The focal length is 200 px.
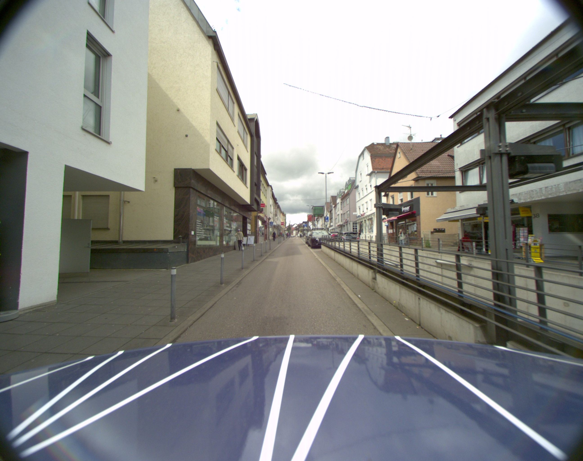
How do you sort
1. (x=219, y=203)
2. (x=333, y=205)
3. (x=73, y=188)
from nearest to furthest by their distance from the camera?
(x=73, y=188), (x=219, y=203), (x=333, y=205)

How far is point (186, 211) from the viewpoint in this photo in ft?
30.6

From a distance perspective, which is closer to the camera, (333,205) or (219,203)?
(219,203)

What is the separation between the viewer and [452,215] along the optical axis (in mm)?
13943

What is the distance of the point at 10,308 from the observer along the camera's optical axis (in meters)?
3.55

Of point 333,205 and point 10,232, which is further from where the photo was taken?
point 333,205

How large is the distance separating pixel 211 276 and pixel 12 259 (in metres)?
4.65

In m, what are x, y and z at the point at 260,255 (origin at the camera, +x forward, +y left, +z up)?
(14.46, 2.26, -1.59)

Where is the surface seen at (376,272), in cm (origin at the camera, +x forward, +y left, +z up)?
(507, -208, -98)

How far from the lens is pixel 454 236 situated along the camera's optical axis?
19.4 meters

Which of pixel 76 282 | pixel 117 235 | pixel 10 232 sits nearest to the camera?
pixel 10 232

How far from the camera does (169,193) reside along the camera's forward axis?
9393mm

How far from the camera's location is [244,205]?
18247mm

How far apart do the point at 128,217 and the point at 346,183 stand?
4756cm

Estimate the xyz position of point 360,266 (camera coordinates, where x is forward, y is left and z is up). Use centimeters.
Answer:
(593, -196, -99)

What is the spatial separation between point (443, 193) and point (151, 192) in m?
11.1

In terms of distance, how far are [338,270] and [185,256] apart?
6.74 meters

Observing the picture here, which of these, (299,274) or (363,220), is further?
(363,220)

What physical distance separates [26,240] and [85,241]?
12.3 feet

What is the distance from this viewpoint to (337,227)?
6035 centimetres

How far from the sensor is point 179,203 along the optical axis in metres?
9.36

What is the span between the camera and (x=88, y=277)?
7.26 m

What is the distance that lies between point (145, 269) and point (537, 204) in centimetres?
1820
